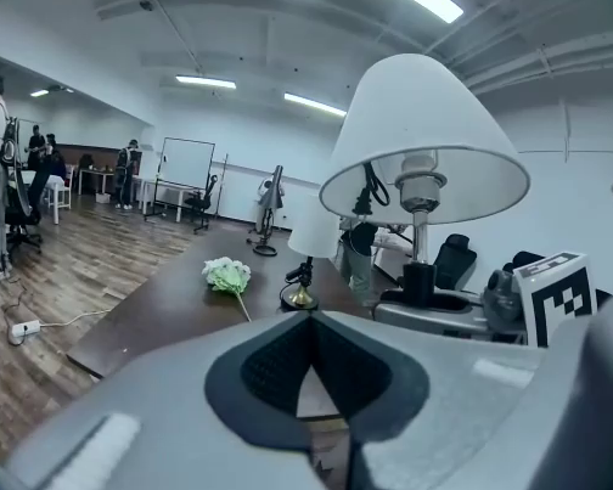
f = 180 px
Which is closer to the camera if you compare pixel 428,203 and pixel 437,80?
Pixel 437,80.
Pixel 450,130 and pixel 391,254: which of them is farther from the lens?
Pixel 391,254 is more distant.
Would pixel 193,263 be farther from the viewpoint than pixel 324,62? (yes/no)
no
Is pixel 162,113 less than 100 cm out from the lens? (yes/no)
no
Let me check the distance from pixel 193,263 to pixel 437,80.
Estimated: 86.2 cm.
